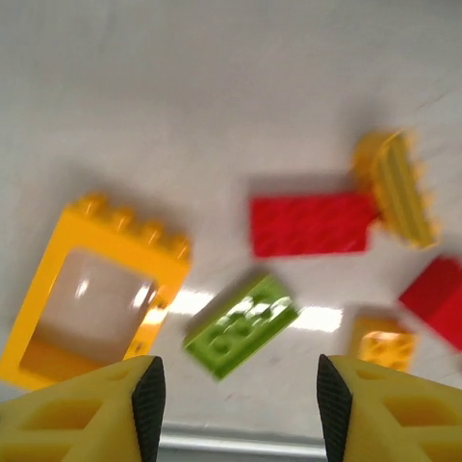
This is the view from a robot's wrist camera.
[request] Seen by the camera, which item is not farther right, the lime green lego at pixel (x=248, y=317) or the red lego at pixel (x=449, y=297)?
[reply] the lime green lego
[request] To grab the lime green lego at pixel (x=248, y=317) from the side while staying clear of the red lego at pixel (x=449, y=297), approach from its right or left side, camera's view?
[reply] left
